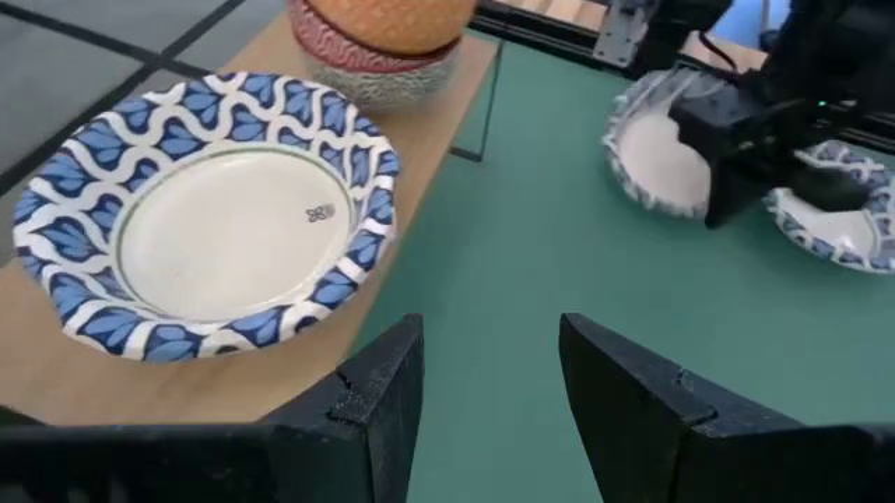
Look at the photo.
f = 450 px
From the jaws, how far left or right is the red-patterned bowl @ (325, 41)?
(A) right 9 centimetres
(B) left 9 centimetres
(B) left 9 centimetres
gripper pushed 50 centimetres where it points... still short of the red-patterned bowl @ (325, 41)?
(A) No
(B) Yes
(A) No
